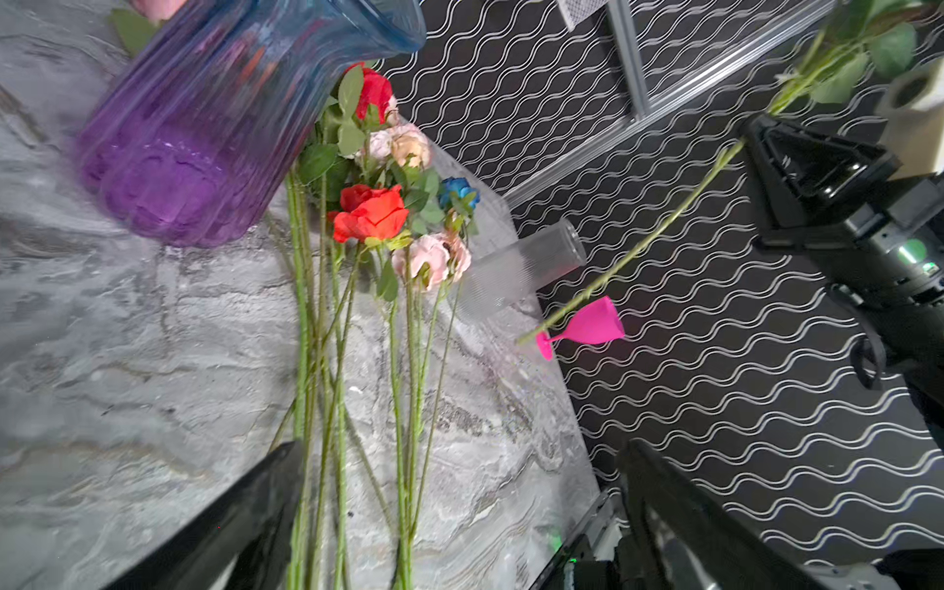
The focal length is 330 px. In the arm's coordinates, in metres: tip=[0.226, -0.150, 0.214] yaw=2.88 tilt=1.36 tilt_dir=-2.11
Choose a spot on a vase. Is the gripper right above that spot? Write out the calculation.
Vase: at (191, 140)
Where the gripper would land: (166, 541)
Offset right in the image ≈ -0.106 m, ignoring height (the point only appears right of the landing spot because of the viewpoint)
Offset up in the image ≈ 0.153 m
Image right, in the arm's axes = (cos(yaw), sin(yaw)) = (cos(2.88), sin(2.88)) = (-0.966, 0.259)
Image up, in the arm's axes = (-sin(yaw), cos(yaw)) = (-0.259, -0.966)
Move = offset right × image right + offset up × image up = -0.106 × (-0.966, 0.259) + 0.153 × (-0.259, -0.966) = (0.063, -0.175) m
New position = tip + move = (0.226, -0.150) + (0.063, -0.175) = (0.289, -0.325) m
Distance to move = √(0.063² + (-0.175)²) = 0.186 m
Lined up (within 0.02 m)? 0.186 ≥ 0.02, so no
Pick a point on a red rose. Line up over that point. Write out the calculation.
Red rose: at (378, 218)
Where the gripper would land: (166, 541)
Offset right in the image ≈ 0.025 m
Offset up in the image ≈ 0.231 m
Image right, in the arm's axes = (cos(yaw), sin(yaw)) = (cos(2.88), sin(2.88)) = (-0.966, 0.259)
Image up, in the arm's axes = (-sin(yaw), cos(yaw)) = (-0.259, -0.966)
Move = offset right × image right + offset up × image up = 0.025 × (-0.966, 0.259) + 0.231 × (-0.259, -0.966) = (-0.084, -0.217) m
New position = tip + move = (0.226, -0.150) + (-0.084, -0.217) = (0.142, -0.367) m
Distance to move = √((-0.084)² + (-0.217)²) = 0.233 m
Lined up before the move (within 0.02 m)? 0.233 ≥ 0.02, so no
